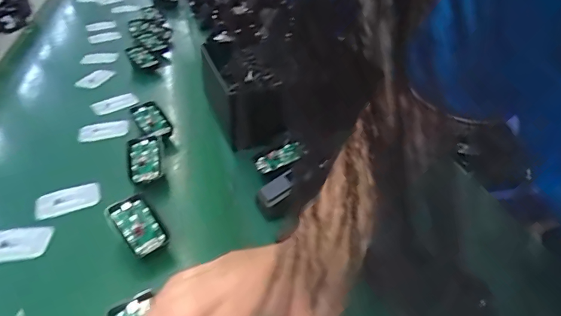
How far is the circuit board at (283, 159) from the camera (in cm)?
50.2
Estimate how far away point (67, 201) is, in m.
0.487
